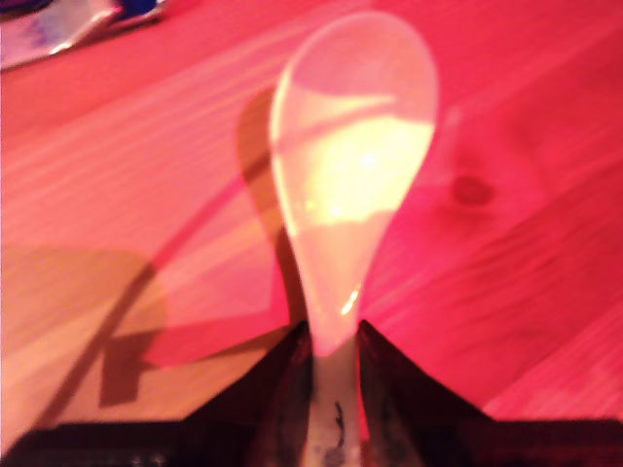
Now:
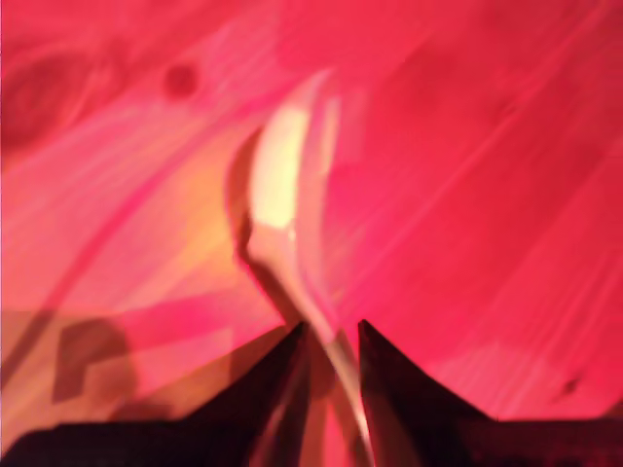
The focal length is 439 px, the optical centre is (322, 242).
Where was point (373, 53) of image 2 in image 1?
out of view
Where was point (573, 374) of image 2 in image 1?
out of view
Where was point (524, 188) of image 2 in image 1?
out of view
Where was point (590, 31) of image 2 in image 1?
out of view
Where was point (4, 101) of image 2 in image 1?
out of view
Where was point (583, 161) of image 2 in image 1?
out of view
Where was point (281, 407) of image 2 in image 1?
on the gripper
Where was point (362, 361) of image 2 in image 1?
on the gripper
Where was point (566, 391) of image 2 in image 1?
out of view
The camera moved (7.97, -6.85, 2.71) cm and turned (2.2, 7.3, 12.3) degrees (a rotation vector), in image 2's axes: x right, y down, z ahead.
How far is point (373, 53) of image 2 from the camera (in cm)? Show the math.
In image 1: out of view, so can't triangulate
Depth by eye ≈ 17.3 cm
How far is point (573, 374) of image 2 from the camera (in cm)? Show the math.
In image 1: out of view, so can't triangulate
Depth by eye ≈ 19.1 cm
